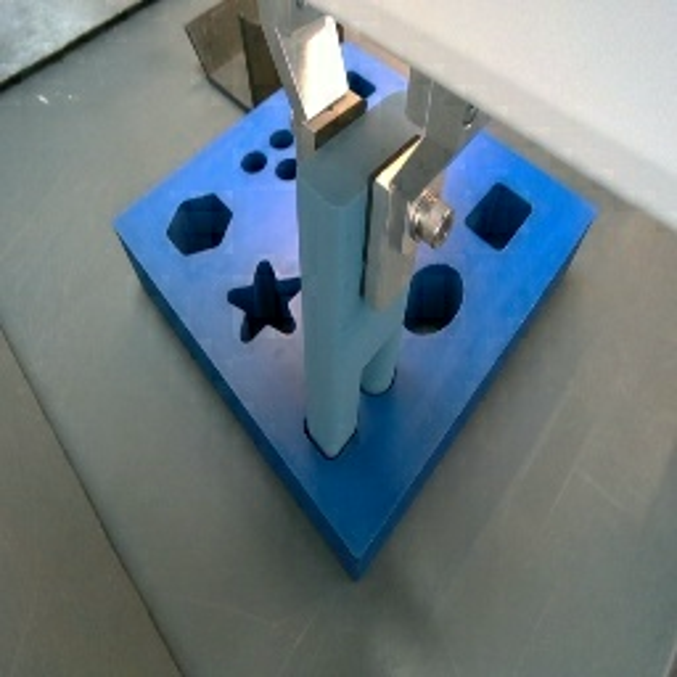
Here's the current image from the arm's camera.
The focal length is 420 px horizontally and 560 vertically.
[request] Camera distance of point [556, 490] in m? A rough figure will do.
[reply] 0.25
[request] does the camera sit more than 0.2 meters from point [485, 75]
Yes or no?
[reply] no
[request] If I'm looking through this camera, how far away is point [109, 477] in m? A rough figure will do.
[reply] 0.26
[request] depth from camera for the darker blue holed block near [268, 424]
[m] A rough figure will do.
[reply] 0.21
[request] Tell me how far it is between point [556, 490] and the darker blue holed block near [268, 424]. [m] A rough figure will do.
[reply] 0.17
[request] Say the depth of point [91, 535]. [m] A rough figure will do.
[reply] 0.23
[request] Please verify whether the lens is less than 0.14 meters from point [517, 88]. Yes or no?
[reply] yes
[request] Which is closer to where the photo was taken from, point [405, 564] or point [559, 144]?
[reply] point [559, 144]
